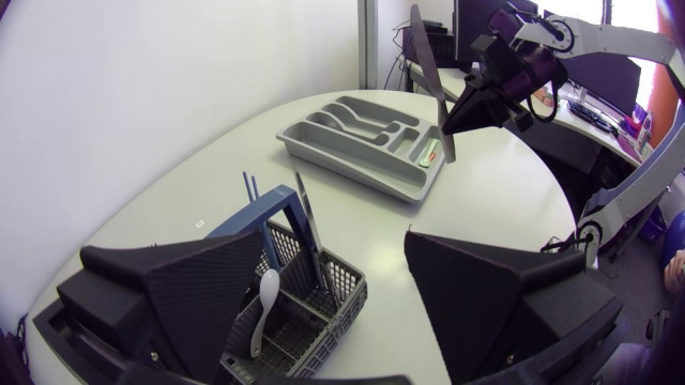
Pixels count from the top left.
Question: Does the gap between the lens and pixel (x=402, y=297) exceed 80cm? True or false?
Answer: false

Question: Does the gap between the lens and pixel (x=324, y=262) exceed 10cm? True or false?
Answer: true

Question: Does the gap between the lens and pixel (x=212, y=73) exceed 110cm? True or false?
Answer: false

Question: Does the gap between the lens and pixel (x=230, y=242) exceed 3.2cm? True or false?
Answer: true

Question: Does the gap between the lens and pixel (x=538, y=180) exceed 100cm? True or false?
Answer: false

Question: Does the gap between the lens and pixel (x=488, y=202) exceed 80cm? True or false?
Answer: false

